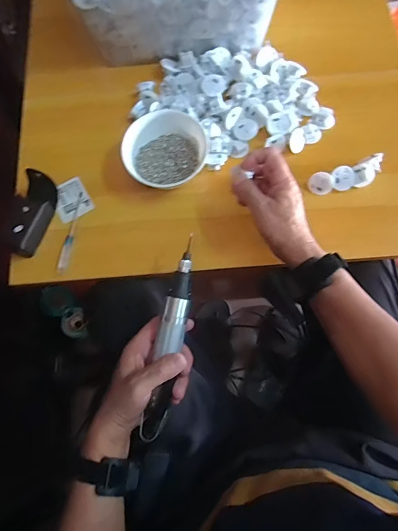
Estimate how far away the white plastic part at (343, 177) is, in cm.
54.7
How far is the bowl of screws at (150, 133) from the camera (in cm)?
55.1
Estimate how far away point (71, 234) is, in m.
0.543
